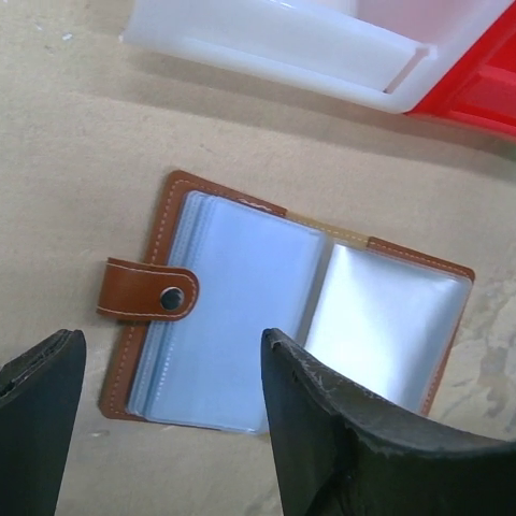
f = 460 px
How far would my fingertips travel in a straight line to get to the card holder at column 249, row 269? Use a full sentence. Measured from the fingertips, the card holder at column 249, row 269 is 6.0 centimeters away.
